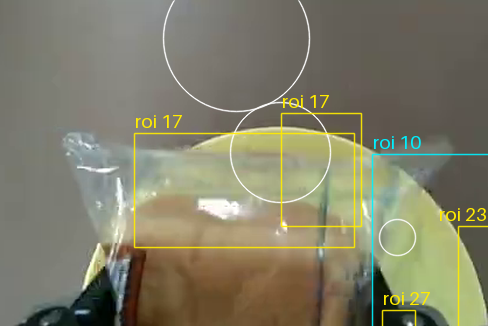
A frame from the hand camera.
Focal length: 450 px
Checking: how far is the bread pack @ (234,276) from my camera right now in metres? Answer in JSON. {"answer_m": 0.130}
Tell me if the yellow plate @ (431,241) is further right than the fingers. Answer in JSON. {"answer": true}
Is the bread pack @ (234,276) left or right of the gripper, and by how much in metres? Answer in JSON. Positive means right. {"right_m": -0.002}
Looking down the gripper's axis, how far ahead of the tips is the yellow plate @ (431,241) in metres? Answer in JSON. {"answer_m": 0.057}
